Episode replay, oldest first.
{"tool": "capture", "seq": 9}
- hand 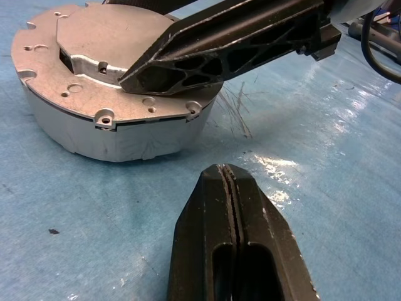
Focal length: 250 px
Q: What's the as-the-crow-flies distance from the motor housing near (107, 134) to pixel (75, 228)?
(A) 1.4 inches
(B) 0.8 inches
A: A
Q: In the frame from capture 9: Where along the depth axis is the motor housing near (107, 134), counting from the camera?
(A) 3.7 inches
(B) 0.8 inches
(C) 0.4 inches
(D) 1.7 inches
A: A
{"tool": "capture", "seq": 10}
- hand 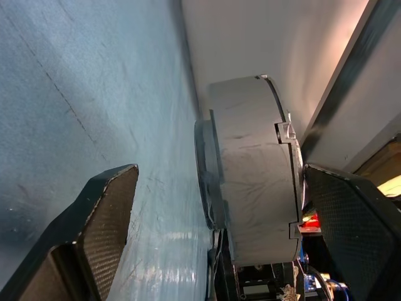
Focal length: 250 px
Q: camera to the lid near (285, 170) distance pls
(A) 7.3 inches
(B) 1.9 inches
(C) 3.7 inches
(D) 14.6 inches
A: C
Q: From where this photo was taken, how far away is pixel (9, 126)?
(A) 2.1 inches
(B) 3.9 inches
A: B
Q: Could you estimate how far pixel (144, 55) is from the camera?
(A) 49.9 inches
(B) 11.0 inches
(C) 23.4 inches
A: B
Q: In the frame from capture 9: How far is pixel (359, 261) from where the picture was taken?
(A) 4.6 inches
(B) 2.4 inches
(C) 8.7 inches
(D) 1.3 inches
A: A
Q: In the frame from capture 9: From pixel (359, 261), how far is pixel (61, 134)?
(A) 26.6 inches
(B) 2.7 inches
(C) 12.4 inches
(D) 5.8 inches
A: D
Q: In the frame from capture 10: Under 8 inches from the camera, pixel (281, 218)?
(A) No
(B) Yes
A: B
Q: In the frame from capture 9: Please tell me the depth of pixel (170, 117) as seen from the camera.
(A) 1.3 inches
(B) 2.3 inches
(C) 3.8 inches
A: C
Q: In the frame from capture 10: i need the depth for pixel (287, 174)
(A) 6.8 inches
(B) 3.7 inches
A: B
